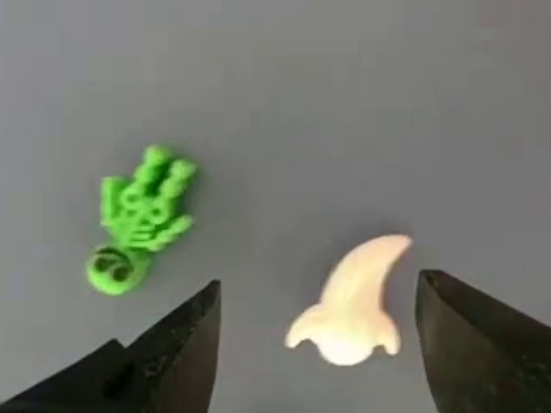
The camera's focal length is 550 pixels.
(1) How far away from the viewer does the white trinket at (349, 305) sit, in cm? Number only.
Solution: 12.0
(2) Which sits in front relative to the camera, the green trinket at (142, 220) or the surface at (109, 379)?
Solution: surface at (109, 379)
(3) Could you estimate how far the surface at (385, 308) is from the camera, in cm? Number only.
Solution: 13.0
(4) Check whether the distance from the camera to the surface at (267, 58) is below 7.4 centimetres.
Solution: Nope
(5) How much is the distance from the surface at (267, 58) to the surface at (244, 46), in cm? Number only.
Solution: 0.6
(6) what is distance between the white trinket at (349, 305) and the green trinket at (142, 220)
In cm, please. Number only.
Solution: 4.9
(7) How far is it from the surface at (443, 36) over to the surface at (385, 308), in cm? Number only.
Solution: 6.3
